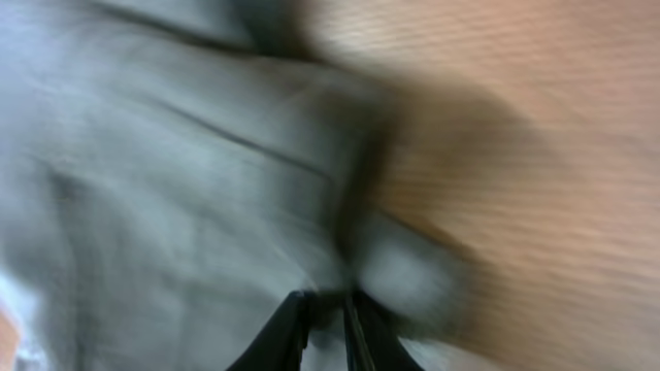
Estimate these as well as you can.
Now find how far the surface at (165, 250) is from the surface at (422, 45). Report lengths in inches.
5.3in
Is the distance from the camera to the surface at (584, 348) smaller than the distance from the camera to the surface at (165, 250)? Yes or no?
yes
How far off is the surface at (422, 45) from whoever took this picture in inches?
3.2in
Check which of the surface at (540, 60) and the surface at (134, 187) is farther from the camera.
the surface at (134, 187)
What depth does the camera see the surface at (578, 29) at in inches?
2.5in
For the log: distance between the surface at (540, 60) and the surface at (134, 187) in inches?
6.3in
